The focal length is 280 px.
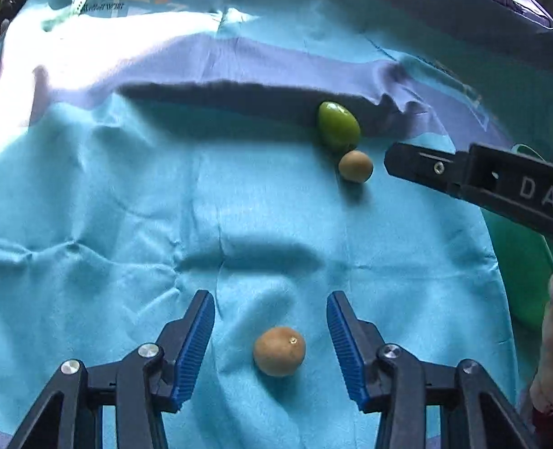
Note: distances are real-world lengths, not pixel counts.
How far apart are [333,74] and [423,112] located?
10.4 cm

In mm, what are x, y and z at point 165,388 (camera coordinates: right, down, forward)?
(-31, 46, 64)

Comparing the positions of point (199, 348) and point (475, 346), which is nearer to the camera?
point (199, 348)

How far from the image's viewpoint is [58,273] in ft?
0.34

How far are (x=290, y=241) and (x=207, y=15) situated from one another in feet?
1.16

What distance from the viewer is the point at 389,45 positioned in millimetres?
384

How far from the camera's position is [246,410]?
10.7 centimetres

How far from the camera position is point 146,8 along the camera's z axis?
11.45 inches

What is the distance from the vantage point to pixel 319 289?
16.6 cm

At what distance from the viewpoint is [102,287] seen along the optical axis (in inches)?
4.99

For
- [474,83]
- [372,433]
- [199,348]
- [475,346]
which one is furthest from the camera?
[474,83]

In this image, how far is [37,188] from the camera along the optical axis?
0.472 ft

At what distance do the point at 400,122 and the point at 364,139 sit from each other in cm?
4.3

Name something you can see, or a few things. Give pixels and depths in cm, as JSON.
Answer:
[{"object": "small round brown fruit", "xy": [279, 350], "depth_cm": 12.5}, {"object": "green oval fruit", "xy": [338, 125], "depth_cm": 20.8}]

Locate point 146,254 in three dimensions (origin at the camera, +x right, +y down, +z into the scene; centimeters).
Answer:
(-7.8, 1.8, 15.2)

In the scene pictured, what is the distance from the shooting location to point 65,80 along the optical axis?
0.19 m

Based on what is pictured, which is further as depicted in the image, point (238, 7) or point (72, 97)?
point (238, 7)

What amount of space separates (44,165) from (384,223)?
0.26 m
